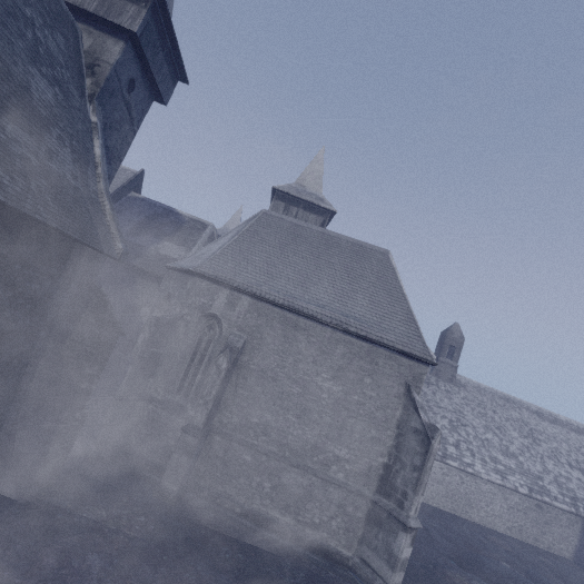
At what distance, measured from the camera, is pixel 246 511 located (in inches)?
508

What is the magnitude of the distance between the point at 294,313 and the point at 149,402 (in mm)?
6600

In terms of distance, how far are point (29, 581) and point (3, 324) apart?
17.9ft

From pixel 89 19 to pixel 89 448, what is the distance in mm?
14596

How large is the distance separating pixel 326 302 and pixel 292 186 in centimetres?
1183

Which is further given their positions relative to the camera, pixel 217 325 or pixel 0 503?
pixel 217 325

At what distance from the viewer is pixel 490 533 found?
2275cm

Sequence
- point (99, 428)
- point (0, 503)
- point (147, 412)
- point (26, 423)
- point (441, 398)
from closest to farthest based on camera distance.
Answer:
point (0, 503), point (26, 423), point (99, 428), point (147, 412), point (441, 398)

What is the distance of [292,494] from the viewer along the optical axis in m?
12.9

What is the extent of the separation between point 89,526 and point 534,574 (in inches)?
857

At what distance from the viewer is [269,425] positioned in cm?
1353

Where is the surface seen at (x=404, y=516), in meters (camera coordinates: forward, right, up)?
(11.77, 3.63, -7.25)

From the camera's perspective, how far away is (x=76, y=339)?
10.4 meters

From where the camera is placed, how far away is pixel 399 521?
11.7 m

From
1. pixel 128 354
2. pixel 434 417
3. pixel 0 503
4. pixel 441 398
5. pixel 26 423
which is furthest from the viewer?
pixel 441 398

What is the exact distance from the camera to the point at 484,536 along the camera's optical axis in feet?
71.2

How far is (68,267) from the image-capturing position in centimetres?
940

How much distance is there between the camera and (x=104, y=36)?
11377 millimetres

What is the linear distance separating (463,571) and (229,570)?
11.7m

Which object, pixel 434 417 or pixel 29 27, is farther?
pixel 434 417

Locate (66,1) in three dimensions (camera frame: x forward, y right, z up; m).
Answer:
(10.98, -7.19, 9.25)

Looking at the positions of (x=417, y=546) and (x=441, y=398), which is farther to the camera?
(x=441, y=398)

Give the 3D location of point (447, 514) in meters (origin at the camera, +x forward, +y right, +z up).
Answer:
(23.16, 9.89, -14.10)
